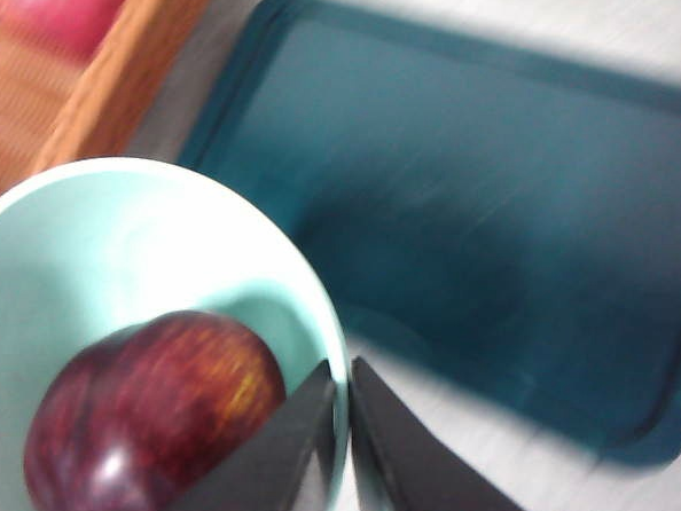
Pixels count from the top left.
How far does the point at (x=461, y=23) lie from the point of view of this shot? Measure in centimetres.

26.6 cm.

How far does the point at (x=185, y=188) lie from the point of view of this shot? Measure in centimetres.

13.0 cm.

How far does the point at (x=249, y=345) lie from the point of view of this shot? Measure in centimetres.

13.6 cm.

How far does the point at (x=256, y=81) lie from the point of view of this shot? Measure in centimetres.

28.8 cm.

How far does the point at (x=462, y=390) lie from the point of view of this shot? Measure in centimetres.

22.4 cm.

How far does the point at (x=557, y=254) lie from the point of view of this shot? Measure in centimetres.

22.7 cm.

